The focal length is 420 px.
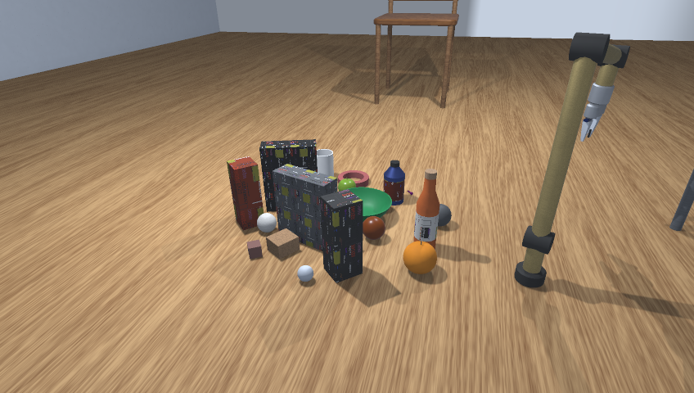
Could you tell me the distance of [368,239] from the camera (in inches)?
46.55

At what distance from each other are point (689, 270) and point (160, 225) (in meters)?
1.446

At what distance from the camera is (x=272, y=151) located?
4.046ft

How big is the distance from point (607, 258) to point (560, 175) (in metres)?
0.378

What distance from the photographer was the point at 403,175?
4.335ft

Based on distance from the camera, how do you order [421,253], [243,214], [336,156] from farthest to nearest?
[336,156] > [243,214] > [421,253]

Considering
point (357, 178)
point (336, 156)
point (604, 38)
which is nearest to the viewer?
point (604, 38)

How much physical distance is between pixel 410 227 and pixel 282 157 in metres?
0.435

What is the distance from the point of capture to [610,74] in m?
1.032

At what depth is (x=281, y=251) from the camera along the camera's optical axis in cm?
109.7

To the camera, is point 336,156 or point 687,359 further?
point 336,156

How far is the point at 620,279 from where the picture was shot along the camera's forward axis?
1015 mm

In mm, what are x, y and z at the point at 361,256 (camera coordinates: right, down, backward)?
(35, 148, -1020)

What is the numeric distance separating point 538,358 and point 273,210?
84.3cm

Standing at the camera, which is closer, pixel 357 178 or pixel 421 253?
pixel 421 253

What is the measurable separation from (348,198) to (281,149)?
1.211 feet

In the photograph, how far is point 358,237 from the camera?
98.9cm

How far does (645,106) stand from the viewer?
2330mm

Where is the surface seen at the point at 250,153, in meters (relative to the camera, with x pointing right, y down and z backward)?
(-0.414, -0.183, -1.771)

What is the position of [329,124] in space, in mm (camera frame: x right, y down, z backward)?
(-90, -369, -2112)

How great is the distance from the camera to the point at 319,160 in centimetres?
146.0

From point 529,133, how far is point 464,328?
4.488ft

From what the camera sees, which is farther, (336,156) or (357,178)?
(336,156)
